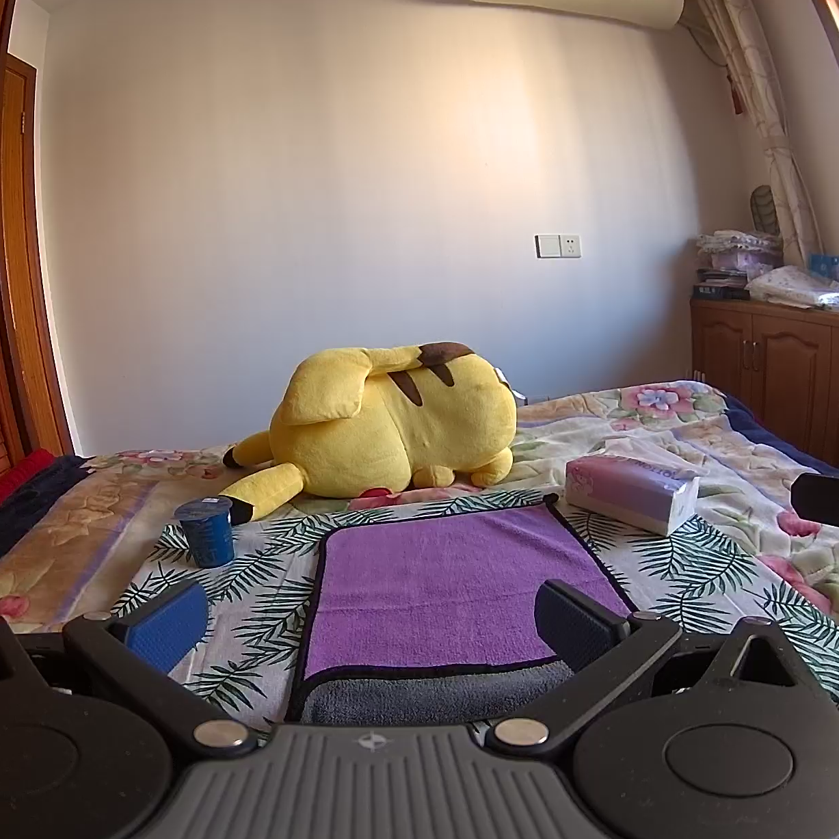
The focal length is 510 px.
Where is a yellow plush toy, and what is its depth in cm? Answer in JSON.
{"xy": [391, 430], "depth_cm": 75.2}
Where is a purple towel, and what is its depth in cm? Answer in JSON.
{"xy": [439, 588], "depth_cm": 46.9}
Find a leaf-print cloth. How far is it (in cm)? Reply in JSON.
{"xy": [261, 595], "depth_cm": 49.7}
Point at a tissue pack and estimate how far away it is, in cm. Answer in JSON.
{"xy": [634, 491], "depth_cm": 52.8}
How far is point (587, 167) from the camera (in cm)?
153.0
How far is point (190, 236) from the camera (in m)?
1.59
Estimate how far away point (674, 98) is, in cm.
139.7
